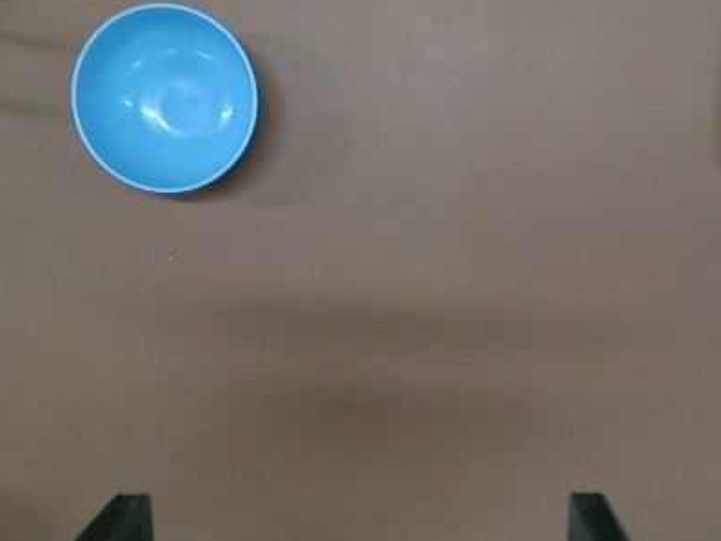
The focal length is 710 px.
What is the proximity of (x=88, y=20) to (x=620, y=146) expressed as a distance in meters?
0.430

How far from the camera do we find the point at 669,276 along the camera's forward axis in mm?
554

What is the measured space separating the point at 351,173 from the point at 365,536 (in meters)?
0.307

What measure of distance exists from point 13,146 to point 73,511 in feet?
1.016

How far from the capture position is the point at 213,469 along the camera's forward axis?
60.6 centimetres

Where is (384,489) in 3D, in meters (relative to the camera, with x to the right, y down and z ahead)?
(0.021, 0.183, 0.598)

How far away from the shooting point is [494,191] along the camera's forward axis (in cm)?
55.4

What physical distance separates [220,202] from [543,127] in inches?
10.39

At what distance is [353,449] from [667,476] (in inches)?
10.41

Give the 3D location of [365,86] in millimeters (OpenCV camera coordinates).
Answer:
(5, -145, 548)

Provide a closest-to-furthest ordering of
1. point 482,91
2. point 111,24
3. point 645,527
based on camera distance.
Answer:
1. point 111,24
2. point 482,91
3. point 645,527

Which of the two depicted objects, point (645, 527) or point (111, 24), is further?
point (645, 527)

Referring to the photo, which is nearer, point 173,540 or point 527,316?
point 527,316

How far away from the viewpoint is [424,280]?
569 millimetres

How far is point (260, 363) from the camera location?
589 millimetres

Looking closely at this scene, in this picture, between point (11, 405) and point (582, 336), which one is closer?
point (582, 336)

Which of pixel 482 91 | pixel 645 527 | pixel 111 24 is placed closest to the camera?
pixel 111 24

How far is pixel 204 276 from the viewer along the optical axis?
581 millimetres

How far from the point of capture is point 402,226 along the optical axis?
56.3 cm

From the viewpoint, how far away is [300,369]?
58.7 cm

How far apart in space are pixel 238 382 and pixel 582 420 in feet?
0.938

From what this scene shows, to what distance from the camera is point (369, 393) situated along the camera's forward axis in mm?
586

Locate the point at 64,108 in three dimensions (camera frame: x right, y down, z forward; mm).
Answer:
(-234, -130, 568)
